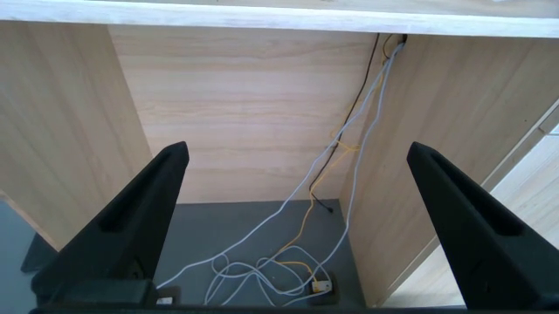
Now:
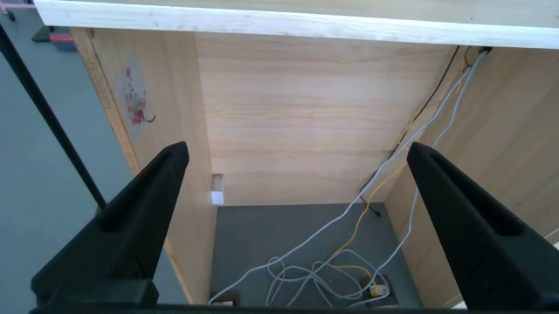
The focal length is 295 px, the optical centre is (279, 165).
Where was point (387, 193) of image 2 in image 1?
[340, 189]
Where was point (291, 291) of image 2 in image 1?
[231, 287]
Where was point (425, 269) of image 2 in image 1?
[367, 264]
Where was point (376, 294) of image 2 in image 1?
[318, 290]
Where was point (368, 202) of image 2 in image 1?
[320, 199]
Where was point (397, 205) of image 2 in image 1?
[347, 201]
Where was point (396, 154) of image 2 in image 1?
[337, 149]
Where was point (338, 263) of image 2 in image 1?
[282, 260]
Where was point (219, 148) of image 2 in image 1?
[158, 145]
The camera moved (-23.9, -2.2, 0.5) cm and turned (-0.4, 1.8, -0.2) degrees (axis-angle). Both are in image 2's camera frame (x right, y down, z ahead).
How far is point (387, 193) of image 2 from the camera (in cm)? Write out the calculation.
Match in image 1: (340, 189)
Lens distortion: small
Without the rotation = (340, 189) rotated by (0.4, -1.8, 0.2) degrees = (330, 187)
Parallax in x = 330 − 387 = -57 px
Pixels from centre = 330 − 279 = 51 px
Depth = (focal length × move right − pixels from centre × move ahead) / parallax = (295 × (-23.9) − 51 × 0.5) / (-57) = (-7050.5 − 25.5) / (-57) = -7076 / (-57) = 124.1 cm
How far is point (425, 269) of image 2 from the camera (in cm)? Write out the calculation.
Match in image 1: (367, 264)
Lens distortion: small
Without the rotation = (367, 264) rotated by (0.4, -1.8, 0.2) degrees = (356, 261)
Parallax in x = 356 − 425 = -69 px
Pixels from centre = 356 − 279 = 77 px
Depth = (focal length × move right − pixels from centre × move ahead) / parallax = (295 × (-23.9) − 77 × 0.5) / (-69) = (-7050.5 − 38.5) / (-69) = -7089 / (-69) = 102.7 cm
